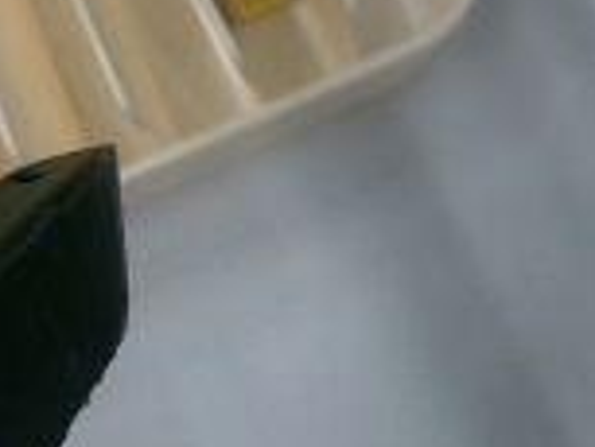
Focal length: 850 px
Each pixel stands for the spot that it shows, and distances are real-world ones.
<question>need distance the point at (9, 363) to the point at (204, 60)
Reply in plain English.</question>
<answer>The direct distance between the point at (9, 363) and the point at (204, 60) works out to 7.2 inches.</answer>
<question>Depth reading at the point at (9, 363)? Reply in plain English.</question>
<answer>Seen from the camera, the point at (9, 363) lies at a depth of 2.9 inches.</answer>
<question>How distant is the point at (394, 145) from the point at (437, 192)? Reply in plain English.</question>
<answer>The distance separating the point at (437, 192) and the point at (394, 145) is roughly 0.7 inches.</answer>
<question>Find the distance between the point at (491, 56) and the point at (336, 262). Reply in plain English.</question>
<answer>The Euclidean distance from the point at (491, 56) to the point at (336, 262) measures 3.0 inches.</answer>
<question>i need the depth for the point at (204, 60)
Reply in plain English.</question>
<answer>Along the camera's viewing axis, the point at (204, 60) is 9.7 inches out.</answer>
